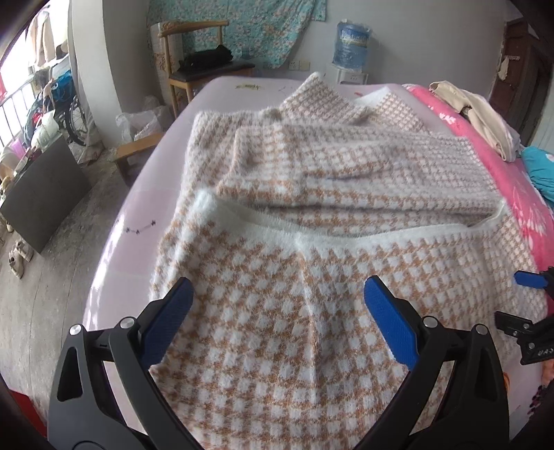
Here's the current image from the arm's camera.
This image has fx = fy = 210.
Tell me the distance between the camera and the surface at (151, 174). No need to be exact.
9 inches, roughly.
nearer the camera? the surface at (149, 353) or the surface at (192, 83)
The surface at (149, 353), it seems.
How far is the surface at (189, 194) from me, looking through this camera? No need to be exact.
Estimated at 7 inches.
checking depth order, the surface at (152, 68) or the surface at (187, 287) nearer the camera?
I'd say the surface at (187, 287).
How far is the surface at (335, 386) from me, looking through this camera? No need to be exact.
It's roughly 4 inches from the lens.
